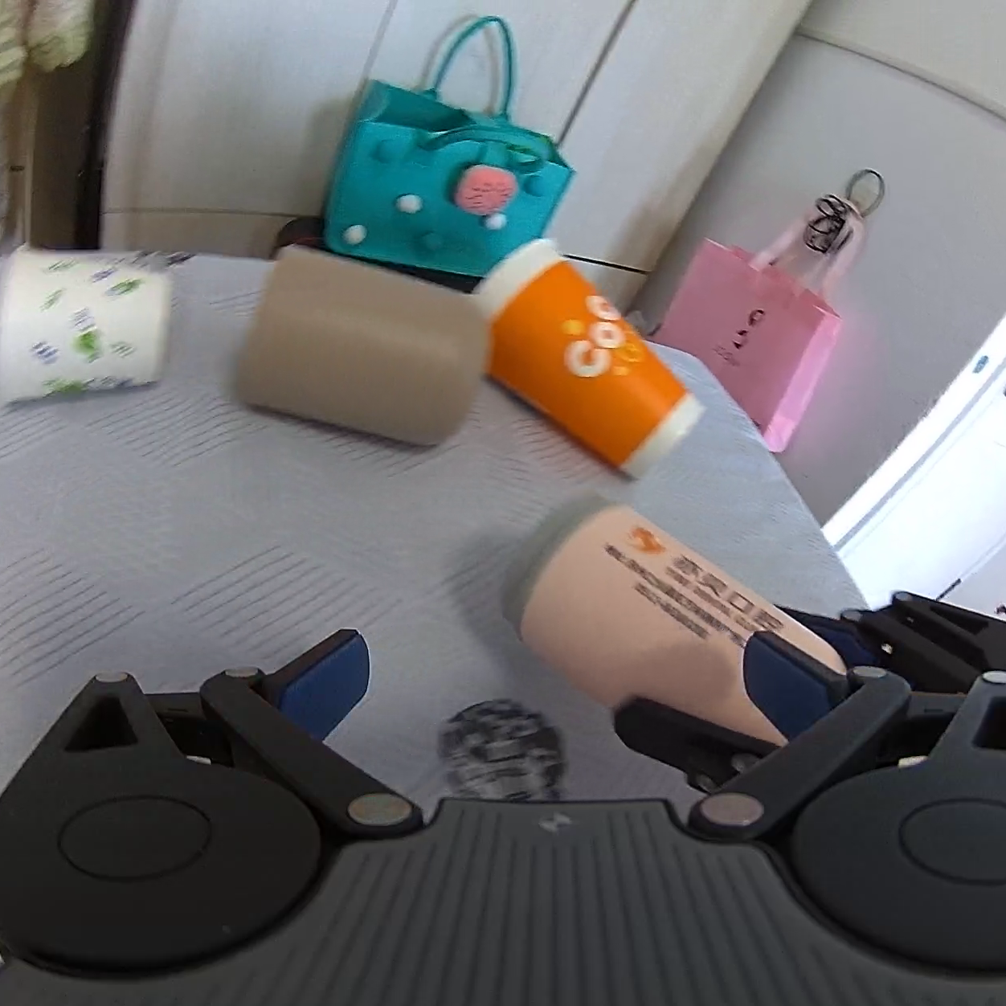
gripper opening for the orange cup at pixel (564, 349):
3 inches
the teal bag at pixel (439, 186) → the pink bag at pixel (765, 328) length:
22 inches
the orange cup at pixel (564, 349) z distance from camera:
12 inches
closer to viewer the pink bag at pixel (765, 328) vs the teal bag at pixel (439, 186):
the teal bag
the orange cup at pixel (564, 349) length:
5 inches
